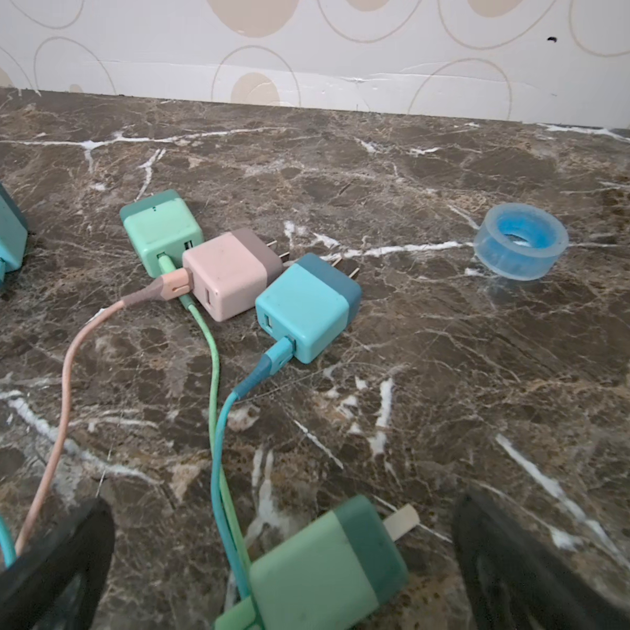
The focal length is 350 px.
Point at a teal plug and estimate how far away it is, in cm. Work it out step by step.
Location: (307, 307)
Endpoints: (275, 339), (342, 272)
Size in pixels = sqrt((342 - 275)^2 + (339 - 272)^2) = 95 px
Real size: about 5.0 cm
Depth = focal length * real size / size in pixels = 350 * 5.0 / 95 = 18.4 cm
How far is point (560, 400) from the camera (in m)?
0.18
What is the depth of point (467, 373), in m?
0.19
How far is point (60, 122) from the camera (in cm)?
35.2
